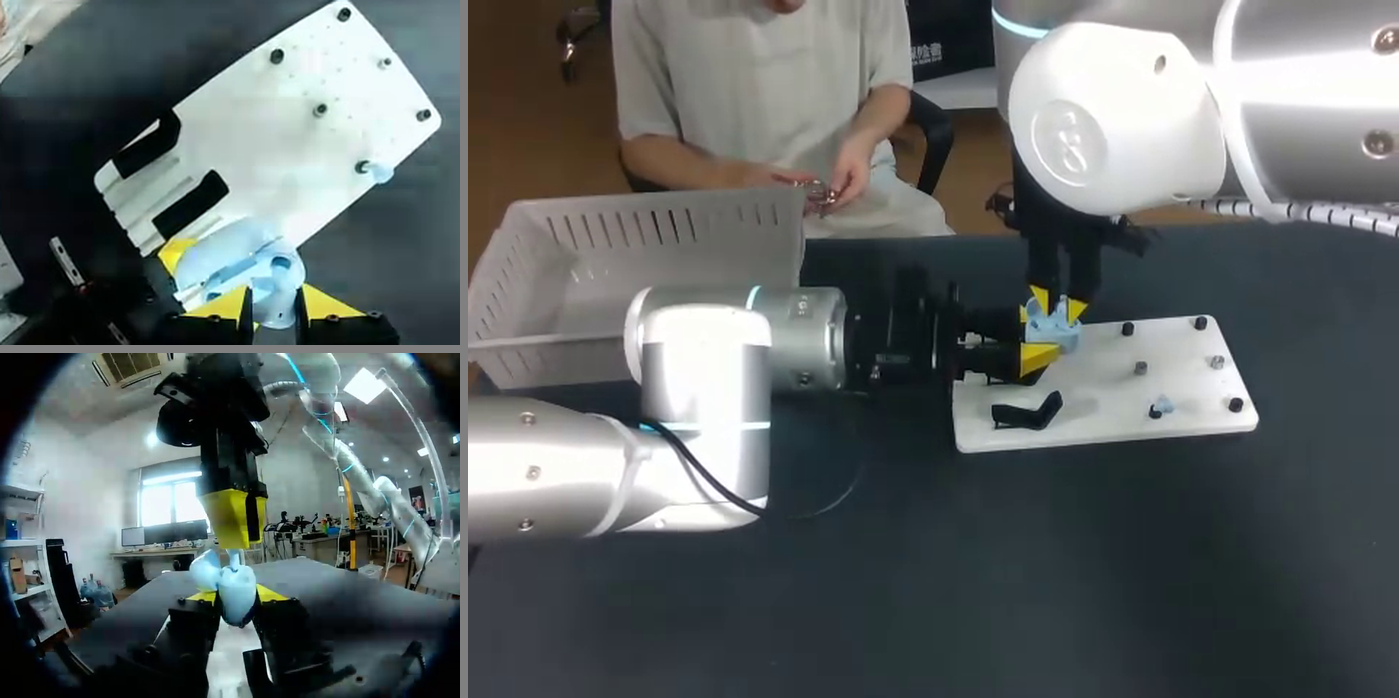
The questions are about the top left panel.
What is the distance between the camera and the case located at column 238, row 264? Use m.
about 0.131 m
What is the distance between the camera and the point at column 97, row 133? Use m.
about 0.276 m
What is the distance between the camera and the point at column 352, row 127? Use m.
about 0.247 m
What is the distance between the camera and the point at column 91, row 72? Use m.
about 0.281 m
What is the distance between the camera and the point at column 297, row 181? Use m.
about 0.249 m
